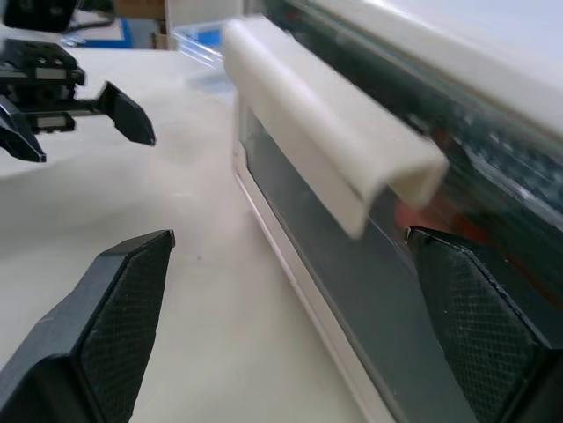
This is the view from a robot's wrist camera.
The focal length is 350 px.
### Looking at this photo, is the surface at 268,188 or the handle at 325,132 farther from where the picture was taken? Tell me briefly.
The surface at 268,188 is the more distant one.

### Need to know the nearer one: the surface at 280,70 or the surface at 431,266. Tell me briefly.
Should be the surface at 431,266.

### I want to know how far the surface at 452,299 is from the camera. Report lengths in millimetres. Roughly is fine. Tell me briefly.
77 mm, roughly.

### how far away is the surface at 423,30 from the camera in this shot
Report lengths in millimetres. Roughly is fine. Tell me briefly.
I'd say 101 mm.

